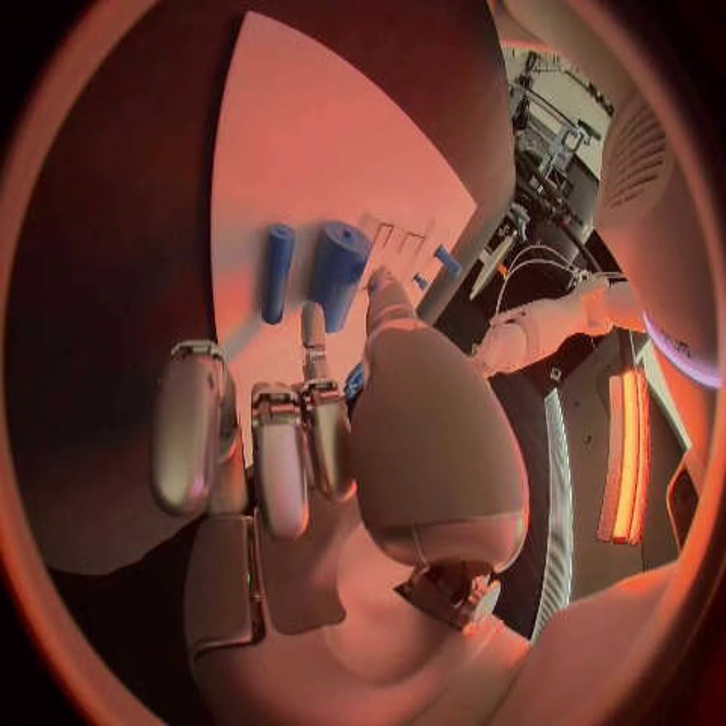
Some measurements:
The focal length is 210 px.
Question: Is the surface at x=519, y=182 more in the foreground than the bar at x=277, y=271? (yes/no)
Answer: no

